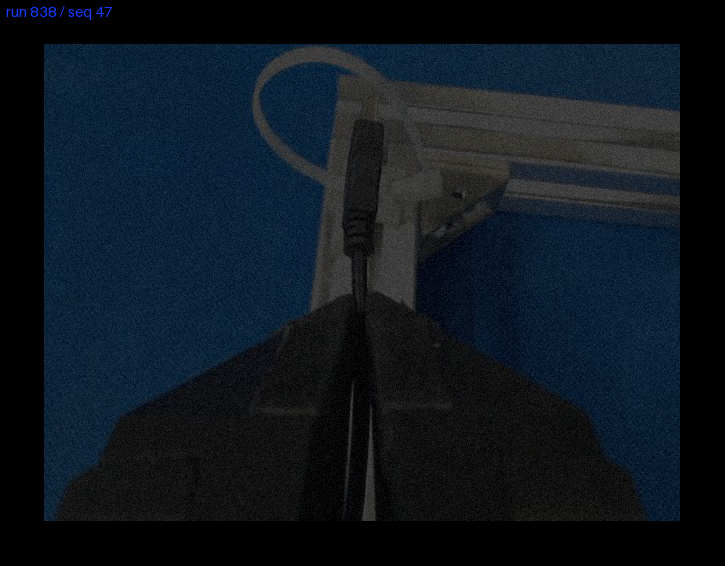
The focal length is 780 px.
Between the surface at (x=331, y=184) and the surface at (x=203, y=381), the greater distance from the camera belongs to the surface at (x=331, y=184).
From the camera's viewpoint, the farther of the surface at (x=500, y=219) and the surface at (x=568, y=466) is the surface at (x=500, y=219).
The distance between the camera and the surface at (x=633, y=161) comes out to 0.24 m.
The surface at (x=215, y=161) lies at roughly 0.26 m from the camera.
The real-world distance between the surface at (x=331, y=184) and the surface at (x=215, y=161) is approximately 0.06 m.
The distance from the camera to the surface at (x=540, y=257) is 0.25 m.
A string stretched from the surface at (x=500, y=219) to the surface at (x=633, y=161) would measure 0.05 m.
